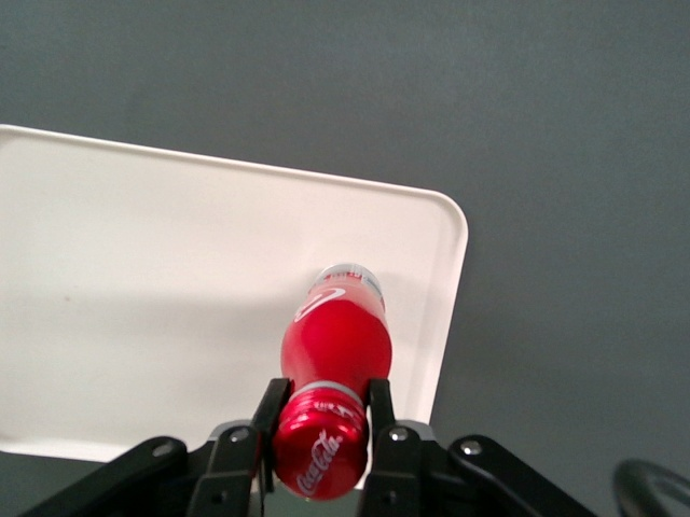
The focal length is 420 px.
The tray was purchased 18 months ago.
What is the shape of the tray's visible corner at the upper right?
The visible corner at the upper right is rounded.
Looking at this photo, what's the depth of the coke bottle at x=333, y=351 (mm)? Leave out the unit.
152
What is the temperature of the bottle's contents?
The temperature of the contents cannot be determined from the photo.
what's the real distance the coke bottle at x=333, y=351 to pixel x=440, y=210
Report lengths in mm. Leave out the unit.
209
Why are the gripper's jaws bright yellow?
The gripper's jaws are in fact black, not bright yellow.
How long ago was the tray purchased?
The tray was purchased 18 months ago.
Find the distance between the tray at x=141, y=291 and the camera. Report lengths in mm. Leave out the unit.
328
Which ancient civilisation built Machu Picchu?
The Inca civilisation
